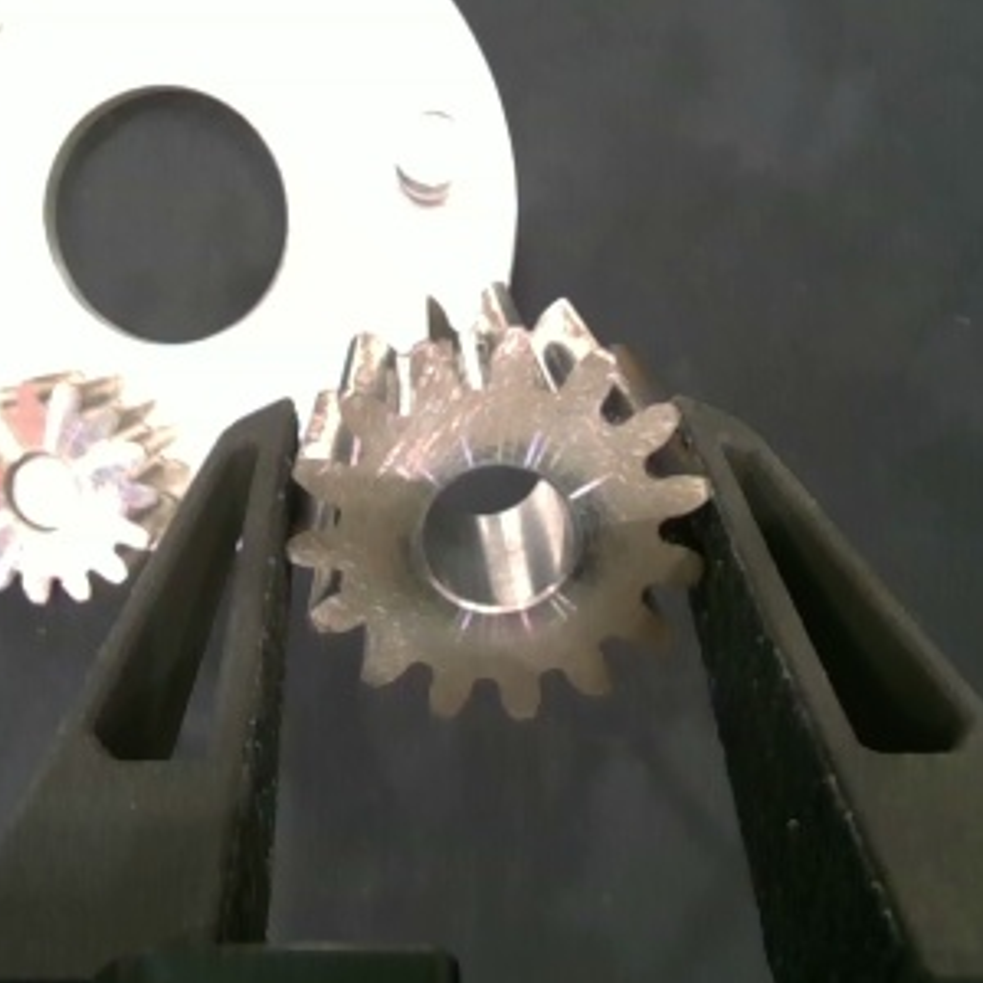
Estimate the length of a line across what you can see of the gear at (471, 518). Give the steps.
Actual size ~ 3.5 cm
Edge pixels: (320, 572), (654, 455)
Size in pixels = sqrt((654 - 320)**2 + (572 - 455)**2) = 354 px
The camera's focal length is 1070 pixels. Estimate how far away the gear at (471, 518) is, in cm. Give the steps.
Depth = focal length * actual size / size in pixels = 1070 * 3.5 / 354 = 10.6 cm
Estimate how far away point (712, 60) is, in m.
0.207
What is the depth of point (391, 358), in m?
0.110
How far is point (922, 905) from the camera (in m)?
0.066
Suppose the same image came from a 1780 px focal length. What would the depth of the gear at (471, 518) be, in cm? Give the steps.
Depth = focal length * actual size / size in pixels = 1780 * 3.5 / 354 = 17.6 cm
